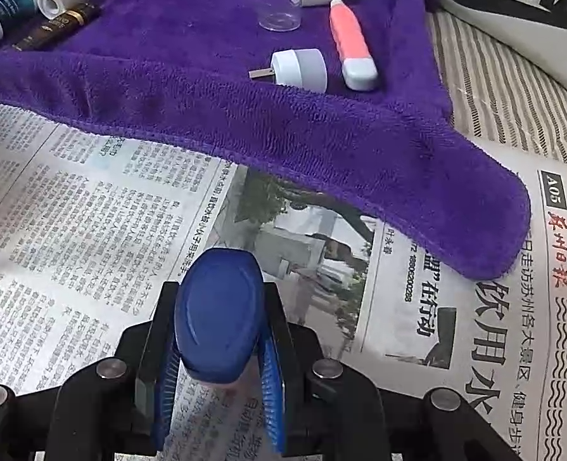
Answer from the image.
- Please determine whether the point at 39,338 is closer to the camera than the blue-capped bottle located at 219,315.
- No
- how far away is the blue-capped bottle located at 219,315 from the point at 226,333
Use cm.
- Roughly 0.5 centimeters
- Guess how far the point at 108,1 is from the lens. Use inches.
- Roughly 9.1 inches
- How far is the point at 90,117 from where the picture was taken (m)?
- Roughly 0.159 meters
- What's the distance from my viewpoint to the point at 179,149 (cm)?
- Roughly 16.3 centimeters
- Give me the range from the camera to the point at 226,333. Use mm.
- Roughly 92 millimeters
